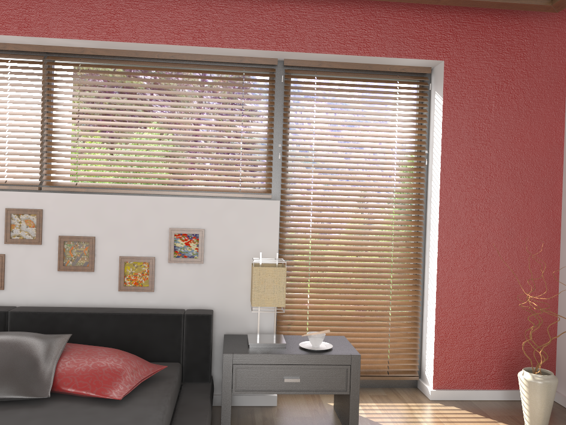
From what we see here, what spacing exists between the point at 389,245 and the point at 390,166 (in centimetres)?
51

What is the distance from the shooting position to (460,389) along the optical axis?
333 cm

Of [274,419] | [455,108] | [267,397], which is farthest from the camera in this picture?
[455,108]

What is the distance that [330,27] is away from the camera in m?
3.23

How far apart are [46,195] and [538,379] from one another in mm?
2848

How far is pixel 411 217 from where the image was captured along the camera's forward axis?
137 inches

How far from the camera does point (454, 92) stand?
130 inches

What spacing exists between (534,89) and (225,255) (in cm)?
219

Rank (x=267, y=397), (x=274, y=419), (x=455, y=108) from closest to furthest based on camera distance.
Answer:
(x=274, y=419) → (x=267, y=397) → (x=455, y=108)

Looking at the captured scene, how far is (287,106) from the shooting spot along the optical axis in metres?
3.43

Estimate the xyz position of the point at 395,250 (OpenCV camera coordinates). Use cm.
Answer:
(73, 25, 346)

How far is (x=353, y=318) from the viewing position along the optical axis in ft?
11.3

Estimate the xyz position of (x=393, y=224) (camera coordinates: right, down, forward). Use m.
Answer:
(0.72, 0.08, 3.45)

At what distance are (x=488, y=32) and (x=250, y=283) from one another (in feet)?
7.02

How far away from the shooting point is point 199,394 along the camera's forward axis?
2721 mm

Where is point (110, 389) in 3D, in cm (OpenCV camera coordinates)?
(-74, 76, 226)

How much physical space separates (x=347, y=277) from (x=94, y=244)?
1.56 meters

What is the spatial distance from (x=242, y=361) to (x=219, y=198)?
1126mm

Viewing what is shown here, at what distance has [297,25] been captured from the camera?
10.5 feet

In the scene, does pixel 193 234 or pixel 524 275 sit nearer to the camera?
pixel 193 234

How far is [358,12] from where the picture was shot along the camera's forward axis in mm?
3241

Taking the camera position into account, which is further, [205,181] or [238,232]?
[205,181]

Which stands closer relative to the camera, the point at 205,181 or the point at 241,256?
the point at 241,256
